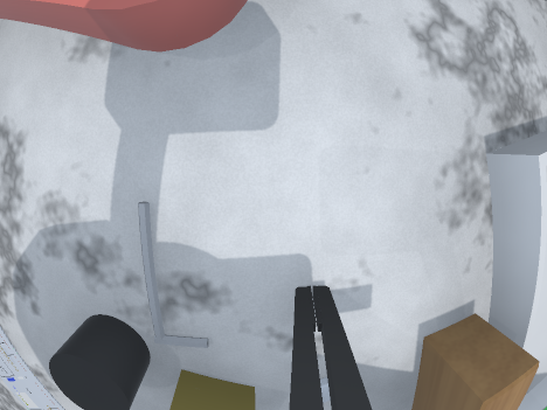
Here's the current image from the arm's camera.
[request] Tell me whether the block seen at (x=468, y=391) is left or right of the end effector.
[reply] right
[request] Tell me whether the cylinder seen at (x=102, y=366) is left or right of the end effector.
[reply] left
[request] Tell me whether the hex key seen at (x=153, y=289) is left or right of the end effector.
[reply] left
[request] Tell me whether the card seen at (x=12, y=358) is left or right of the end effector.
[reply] left
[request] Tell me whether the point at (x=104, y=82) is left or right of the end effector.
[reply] left
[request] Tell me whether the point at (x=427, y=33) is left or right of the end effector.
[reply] right
